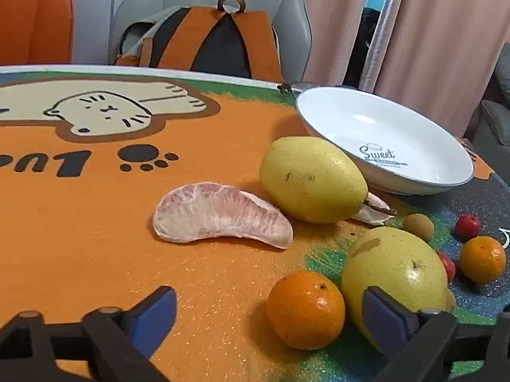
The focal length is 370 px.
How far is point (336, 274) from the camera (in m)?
0.245
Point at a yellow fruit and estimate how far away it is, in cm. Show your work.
Location: (308, 177)
Edges: (265, 156), (362, 204)
Span in the image = sqrt((362 - 265)^2 + (204 - 156)^2) = 108 px
True span ≈ 7.7 cm
Distance = focal length * true span / span in the image = 370 * 7.7 / 108 = 26.4 cm
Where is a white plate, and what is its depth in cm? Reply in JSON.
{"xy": [399, 148], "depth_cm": 41.9}
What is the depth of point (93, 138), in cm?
31.3
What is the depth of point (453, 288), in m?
0.255
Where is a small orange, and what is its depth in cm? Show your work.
Location: (305, 306)
Edges: (266, 310), (345, 310)
Span in the image = 345 - 266 = 79 px
True span ≈ 4.1 cm
Distance = focal length * true span / span in the image = 370 * 4.1 / 79 = 19.2 cm
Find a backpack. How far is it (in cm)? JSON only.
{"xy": [190, 39], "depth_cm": 69.4}
